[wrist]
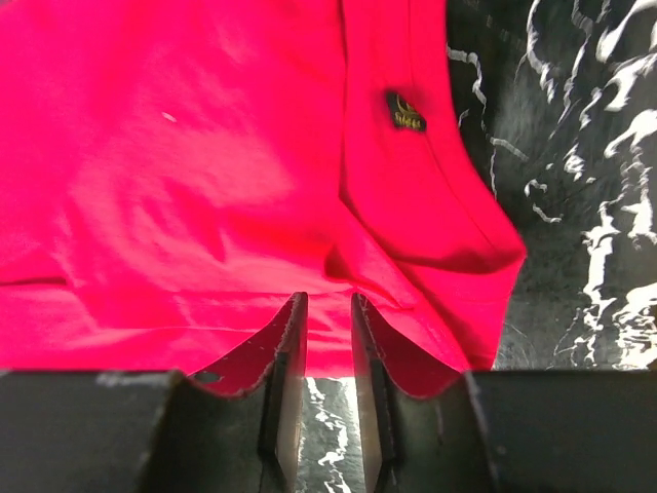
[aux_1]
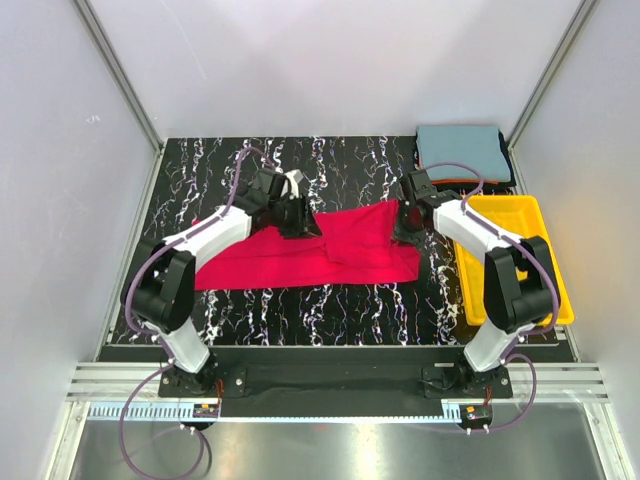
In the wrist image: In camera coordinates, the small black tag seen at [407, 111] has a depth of 6 in.
